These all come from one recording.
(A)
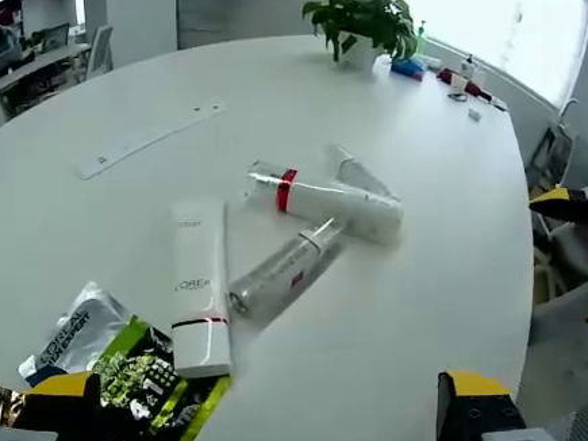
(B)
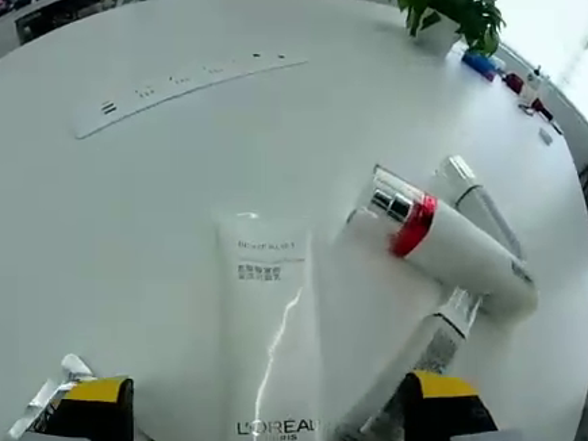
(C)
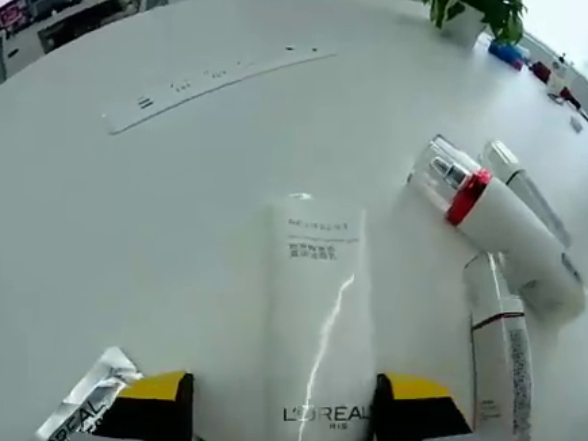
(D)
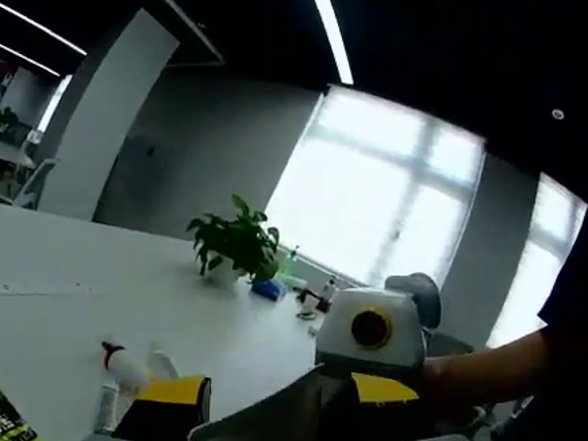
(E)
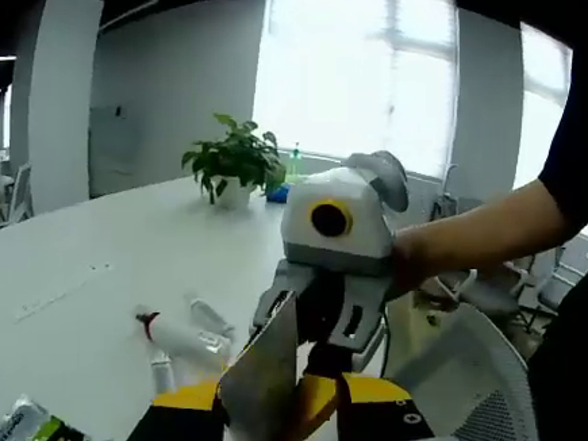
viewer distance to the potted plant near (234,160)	98.8cm
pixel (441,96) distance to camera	205.3cm
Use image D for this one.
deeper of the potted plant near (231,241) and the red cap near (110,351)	the potted plant
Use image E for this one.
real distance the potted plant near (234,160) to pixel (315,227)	86.2cm
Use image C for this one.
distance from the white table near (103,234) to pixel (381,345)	17.5cm
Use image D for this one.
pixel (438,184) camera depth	239.6cm
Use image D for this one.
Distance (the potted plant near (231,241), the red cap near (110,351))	72.9cm
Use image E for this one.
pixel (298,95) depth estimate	241.5cm
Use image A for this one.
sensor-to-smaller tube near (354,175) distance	34.3cm
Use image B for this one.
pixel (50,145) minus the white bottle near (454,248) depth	2.4cm
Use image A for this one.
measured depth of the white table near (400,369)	20.3cm
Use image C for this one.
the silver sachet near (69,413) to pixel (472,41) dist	100.6cm
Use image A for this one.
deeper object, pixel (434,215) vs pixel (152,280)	pixel (434,215)
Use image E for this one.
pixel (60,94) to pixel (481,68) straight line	389.7cm
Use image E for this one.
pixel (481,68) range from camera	181.8cm
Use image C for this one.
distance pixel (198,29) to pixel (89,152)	33.5cm
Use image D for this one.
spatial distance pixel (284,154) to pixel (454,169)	168.6cm
